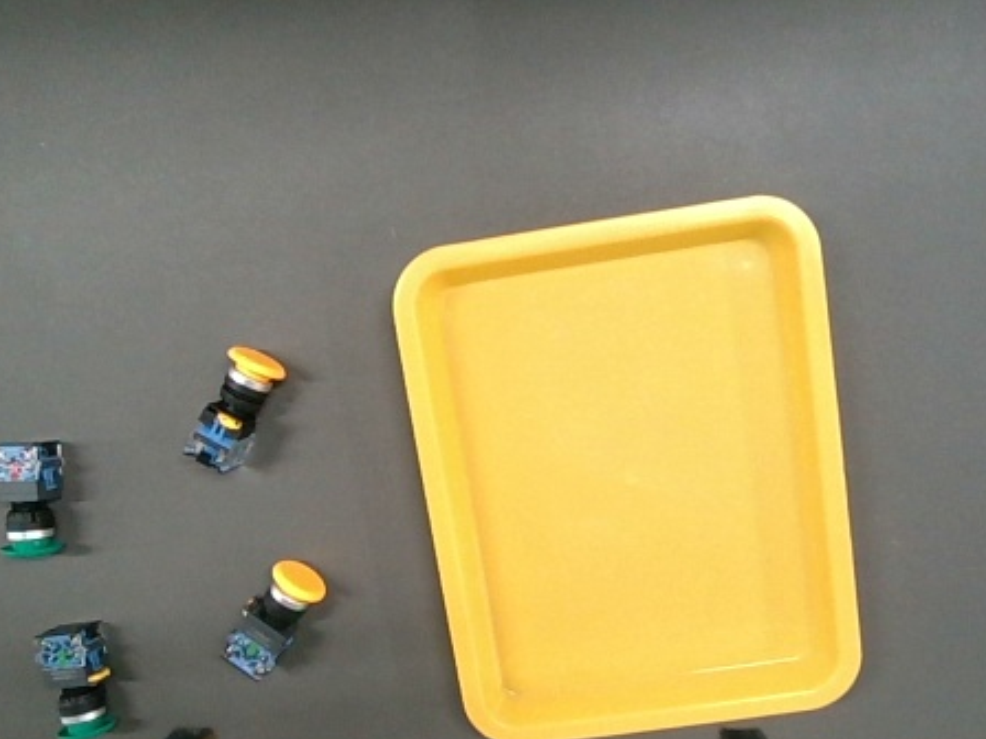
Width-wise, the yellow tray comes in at 26.5 cm.
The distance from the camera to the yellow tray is 56.7 cm.
